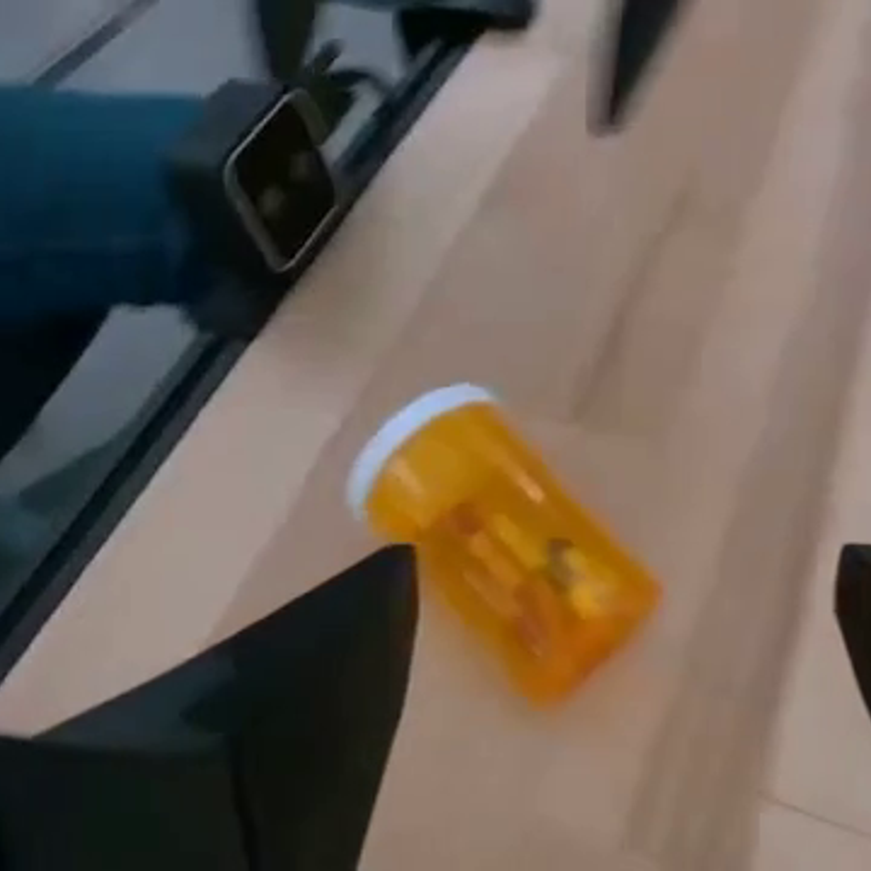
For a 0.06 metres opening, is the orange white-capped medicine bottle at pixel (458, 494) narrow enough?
yes
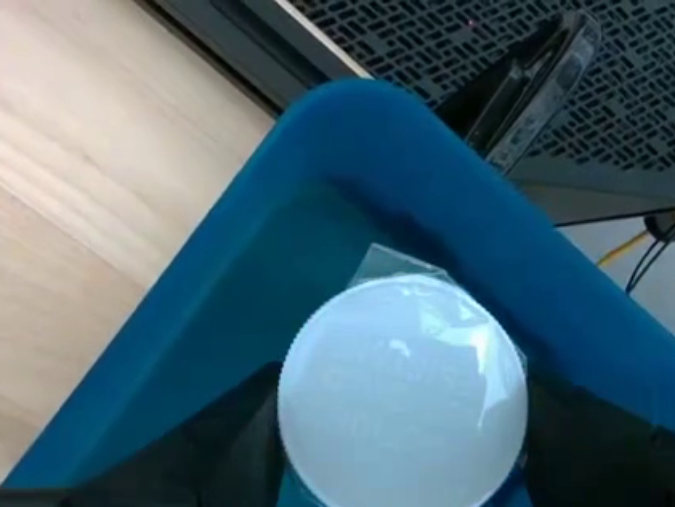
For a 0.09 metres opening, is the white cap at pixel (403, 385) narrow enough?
yes
